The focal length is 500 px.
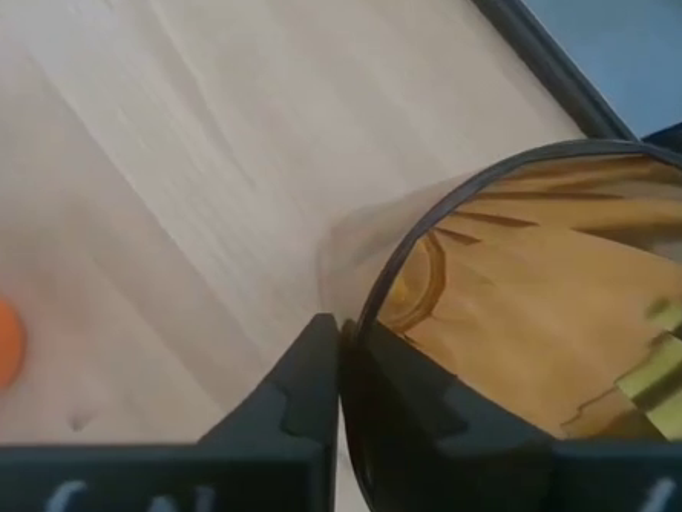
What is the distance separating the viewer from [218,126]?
0.249 m

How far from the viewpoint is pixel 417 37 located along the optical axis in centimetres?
26.8

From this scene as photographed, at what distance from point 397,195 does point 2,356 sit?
28.5cm

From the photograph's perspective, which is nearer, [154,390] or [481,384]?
[481,384]

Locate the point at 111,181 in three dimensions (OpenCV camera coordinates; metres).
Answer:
(-0.180, -0.058, 0.376)

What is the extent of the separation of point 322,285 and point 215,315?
0.527 feet

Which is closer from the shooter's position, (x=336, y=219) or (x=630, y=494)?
(x=630, y=494)

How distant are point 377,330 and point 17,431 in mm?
375

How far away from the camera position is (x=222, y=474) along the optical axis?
3.4 centimetres

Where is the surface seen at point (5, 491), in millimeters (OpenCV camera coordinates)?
(-23, 16, 33)

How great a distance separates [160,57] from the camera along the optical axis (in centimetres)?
24.6

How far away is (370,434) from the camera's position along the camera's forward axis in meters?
0.091

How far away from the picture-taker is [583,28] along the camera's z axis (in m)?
1.381

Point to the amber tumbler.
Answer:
(583,302)

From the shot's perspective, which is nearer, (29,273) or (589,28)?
(29,273)

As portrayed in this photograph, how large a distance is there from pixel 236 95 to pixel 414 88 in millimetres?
93

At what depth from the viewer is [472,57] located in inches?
10.69

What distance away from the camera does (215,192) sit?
247 mm
